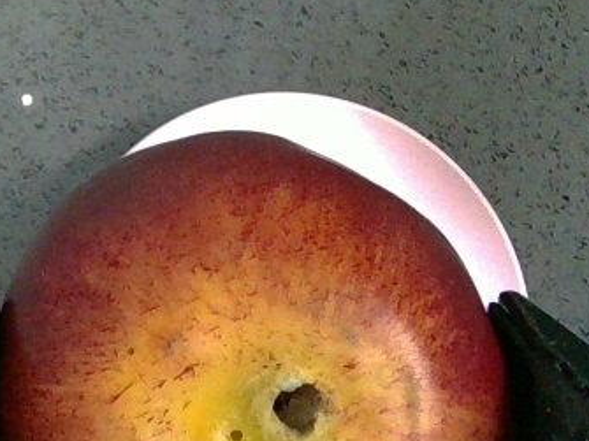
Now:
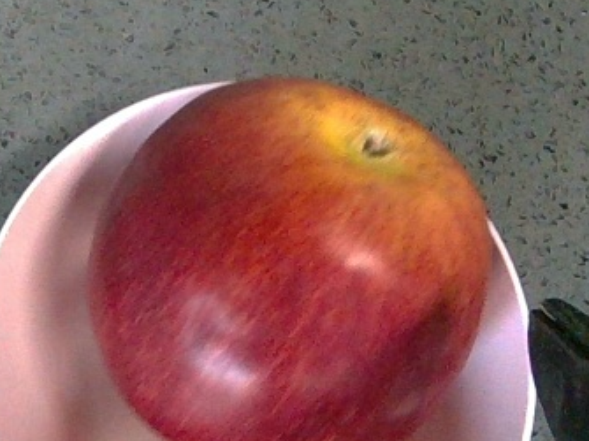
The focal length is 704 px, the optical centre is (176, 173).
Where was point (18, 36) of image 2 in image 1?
[86, 37]
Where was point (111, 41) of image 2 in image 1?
[169, 44]
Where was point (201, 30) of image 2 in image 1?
[248, 37]
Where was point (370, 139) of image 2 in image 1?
moved
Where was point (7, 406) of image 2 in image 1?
hidden
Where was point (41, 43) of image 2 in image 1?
[106, 44]
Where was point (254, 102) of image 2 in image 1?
moved
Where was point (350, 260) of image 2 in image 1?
moved
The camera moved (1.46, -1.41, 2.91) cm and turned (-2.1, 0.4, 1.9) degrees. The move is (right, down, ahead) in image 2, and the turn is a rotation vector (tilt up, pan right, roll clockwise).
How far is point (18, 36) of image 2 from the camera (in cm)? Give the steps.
Match in image 1: (86, 37)
Lens distortion: small
With the camera's turn undone = (86, 37) rotated by (2.1, -0.4, -1.9) degrees = (75, 13)
Parallax in x = 75 - 18 = 57 px
Pixels from centre = 75 - 176 = -101 px
Depth = (focal length * move right - pixels from centre * move ahead) / parallax = (704 * 1.46 - (-101) * 2.91) / 57 = (1027.84 - (-293.91)) / 57 = 1321.75 / 57 = 23.2 cm
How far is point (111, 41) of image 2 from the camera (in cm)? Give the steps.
Match in image 1: (169, 44)
Lens distortion: small
With the camera's turn undone = (169, 44) rotated by (2.1, -0.4, -1.9) degrees = (159, 18)
Parallax in x = 159 - 111 = 48 px
Pixels from centre = 159 - 176 = -17 px
Depth = (focal length * move right - pixels from centre * move ahead) / parallax = (704 * 1.46 - (-17) * 2.91) / 48 = (1027.84 - (-49.47)) / 48 = 1077.31 / 48 = 22.4 cm
